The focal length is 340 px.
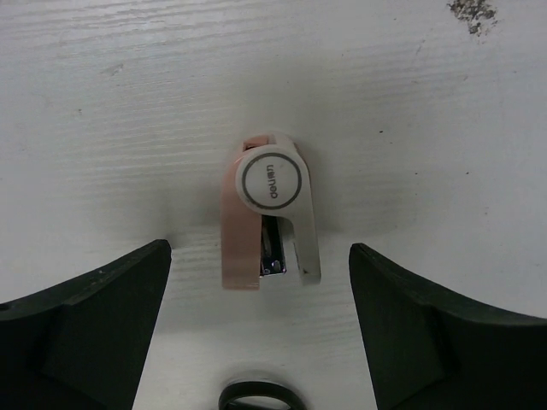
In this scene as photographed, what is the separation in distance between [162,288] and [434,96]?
0.451ft

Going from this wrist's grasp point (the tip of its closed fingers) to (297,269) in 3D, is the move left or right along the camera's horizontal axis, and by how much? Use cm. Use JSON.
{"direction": "right", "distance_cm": 1.9}

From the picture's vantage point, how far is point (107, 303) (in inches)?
3.72

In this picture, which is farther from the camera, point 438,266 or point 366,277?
point 438,266

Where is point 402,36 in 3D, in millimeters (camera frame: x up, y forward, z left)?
(65, 124, -50)

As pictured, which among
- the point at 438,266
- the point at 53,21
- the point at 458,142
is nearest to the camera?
the point at 53,21

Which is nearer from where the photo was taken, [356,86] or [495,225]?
[356,86]

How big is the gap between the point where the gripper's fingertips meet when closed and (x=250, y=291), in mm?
28

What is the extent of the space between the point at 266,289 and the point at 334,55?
0.11 metres

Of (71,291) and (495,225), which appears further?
(495,225)

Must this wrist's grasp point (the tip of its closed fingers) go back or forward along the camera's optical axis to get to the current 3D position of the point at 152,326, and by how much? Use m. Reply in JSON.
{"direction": "back", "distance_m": 0.019}

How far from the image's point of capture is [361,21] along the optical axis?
12.1cm

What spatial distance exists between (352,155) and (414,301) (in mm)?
74

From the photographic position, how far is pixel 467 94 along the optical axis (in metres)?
0.13

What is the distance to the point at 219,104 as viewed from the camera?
0.424 feet

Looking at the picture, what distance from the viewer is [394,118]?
13.6cm

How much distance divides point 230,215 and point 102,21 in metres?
0.08

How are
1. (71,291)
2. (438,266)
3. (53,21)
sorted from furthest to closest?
1. (438,266)
2. (53,21)
3. (71,291)

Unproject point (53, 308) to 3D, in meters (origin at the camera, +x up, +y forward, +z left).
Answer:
(-0.022, 0.073, 0.048)

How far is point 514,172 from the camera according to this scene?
149mm

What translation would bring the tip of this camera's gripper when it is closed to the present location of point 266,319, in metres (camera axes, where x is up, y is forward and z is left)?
(-0.040, 0.023, -0.004)

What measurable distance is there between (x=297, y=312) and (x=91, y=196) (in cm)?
11.2

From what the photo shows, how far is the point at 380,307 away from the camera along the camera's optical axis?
0.353 feet

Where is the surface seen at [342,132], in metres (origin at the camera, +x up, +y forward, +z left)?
(0.032, 0.137, -0.030)

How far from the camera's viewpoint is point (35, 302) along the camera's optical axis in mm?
79

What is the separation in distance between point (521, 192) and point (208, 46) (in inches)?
5.98

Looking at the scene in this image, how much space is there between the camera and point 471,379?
0.06 meters
